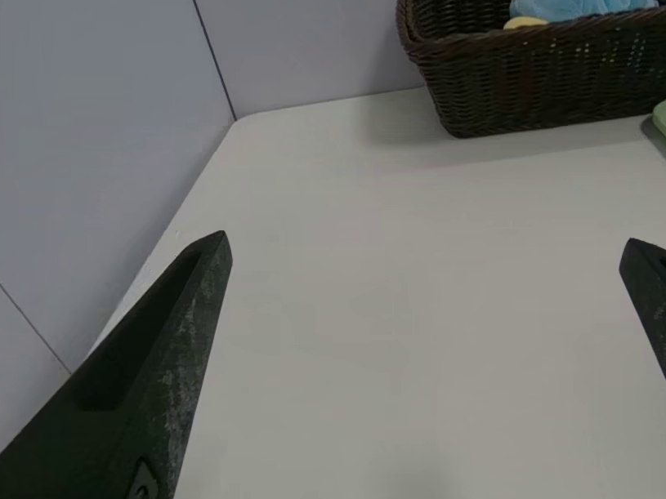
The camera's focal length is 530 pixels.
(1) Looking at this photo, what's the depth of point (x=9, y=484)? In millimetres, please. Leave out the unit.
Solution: 66
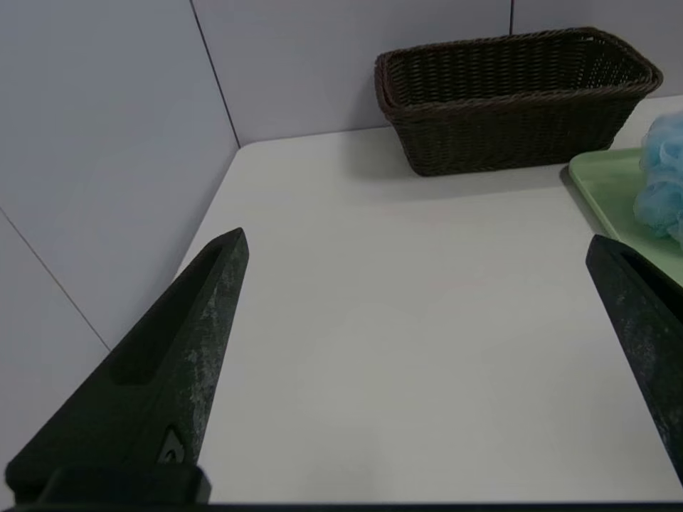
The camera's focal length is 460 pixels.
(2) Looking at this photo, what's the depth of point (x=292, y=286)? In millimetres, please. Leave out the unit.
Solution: 434
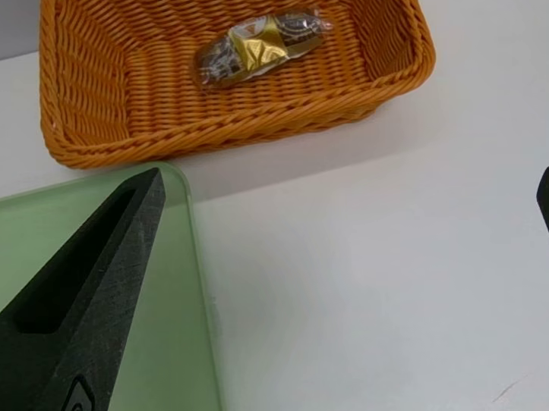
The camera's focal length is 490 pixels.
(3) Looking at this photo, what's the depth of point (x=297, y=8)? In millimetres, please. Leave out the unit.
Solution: 484
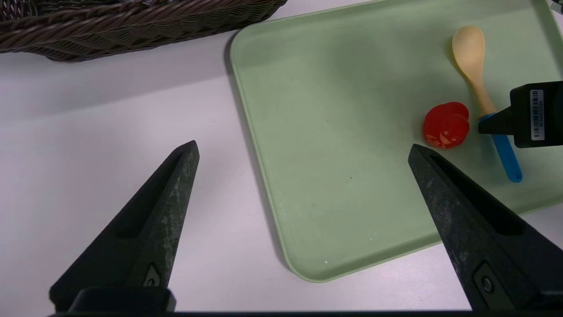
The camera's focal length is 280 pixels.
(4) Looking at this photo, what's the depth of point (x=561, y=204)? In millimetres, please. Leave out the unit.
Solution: 310
